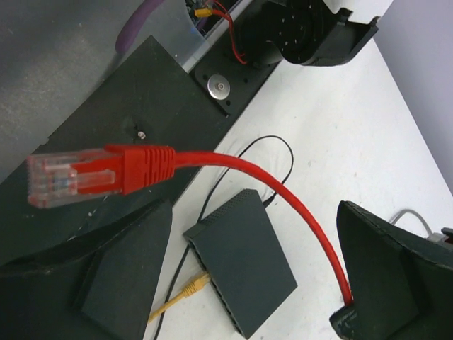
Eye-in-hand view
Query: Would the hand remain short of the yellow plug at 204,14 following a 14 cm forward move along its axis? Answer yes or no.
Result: yes
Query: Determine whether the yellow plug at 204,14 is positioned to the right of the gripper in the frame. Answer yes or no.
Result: no
